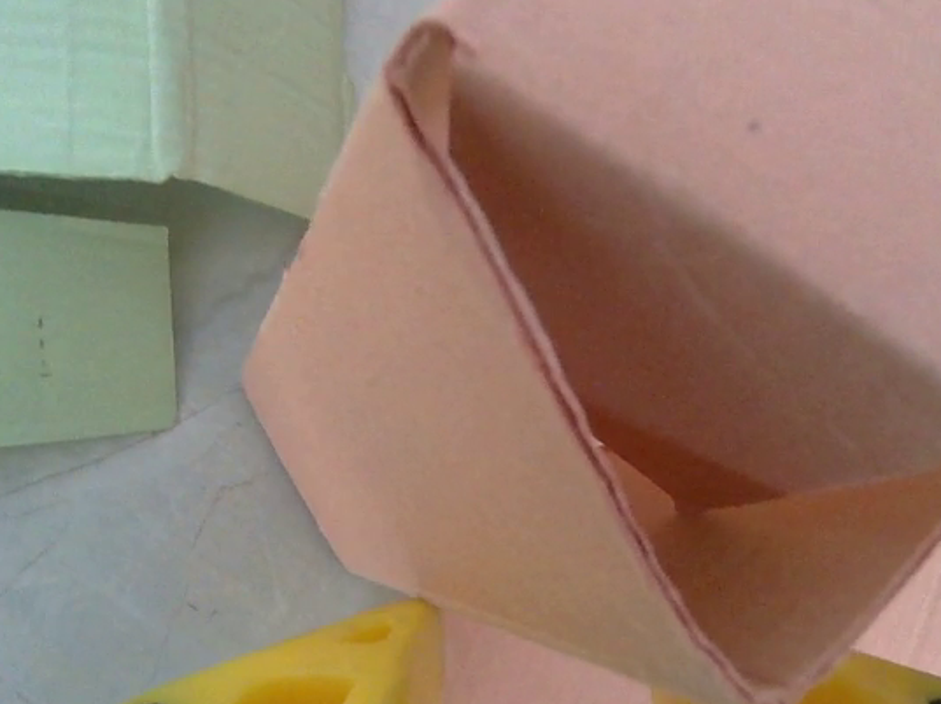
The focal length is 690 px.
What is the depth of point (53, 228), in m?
0.107
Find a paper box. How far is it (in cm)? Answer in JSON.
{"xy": [151, 67], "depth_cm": 10.1}
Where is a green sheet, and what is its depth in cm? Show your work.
Position in the image: (81, 298)
Edge pixels: (83, 219), (83, 436)
Apparent size = 436 - 219 = 217 px
Actual size ≈ 3.5 cm
Distance from the camera = focal length · actual size / apparent size = 690 · 3.5 / 217 = 11.1 cm
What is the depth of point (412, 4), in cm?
15.3
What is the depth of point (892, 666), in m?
0.070
